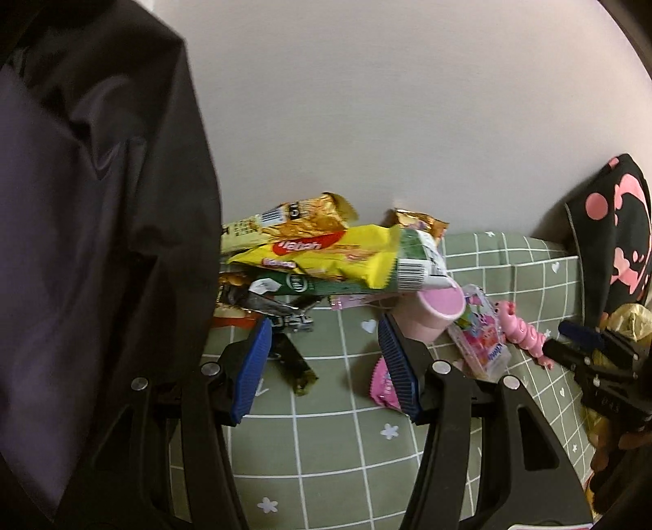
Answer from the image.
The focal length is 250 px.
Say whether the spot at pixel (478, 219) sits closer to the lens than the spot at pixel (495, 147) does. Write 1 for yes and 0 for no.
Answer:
0
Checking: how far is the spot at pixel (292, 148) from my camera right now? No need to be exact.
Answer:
19 centimeters
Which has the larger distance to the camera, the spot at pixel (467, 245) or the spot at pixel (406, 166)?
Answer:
The spot at pixel (467, 245)
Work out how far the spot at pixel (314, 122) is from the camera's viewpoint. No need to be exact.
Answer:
17 centimeters
